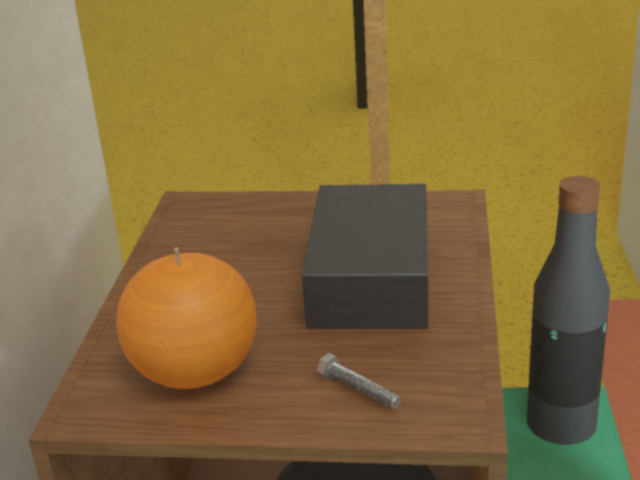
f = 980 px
Q: With the bottle at column 569, row 323 as zero, what's the depth of the surface at column 315, row 140 (cm)?
A: 252.0 centimetres
Q: Give me the range from the camera to the surface at column 138, row 310. I need it in cm.
A: 51.6 centimetres
Q: What's the distance to the bolt at column 356, row 381 from the camera position (cm)?
A: 53.3 centimetres
Q: how far between the bolt at column 356, row 381 and the surface at column 512, row 239
I need it in cm.
A: 215.4 centimetres
Q: How far is the bottle at column 569, row 323 from the surface at column 479, row 367 (cm)?
A: 24.2 centimetres
Q: What is the distance between the box at column 367, row 258 and the surface at column 315, row 140, measured point to point (cm)?
A: 272.4 centimetres
Q: Which sits closer to the camera, the box at column 367, row 258 or the surface at column 512, row 239, in this frame?
A: The box at column 367, row 258
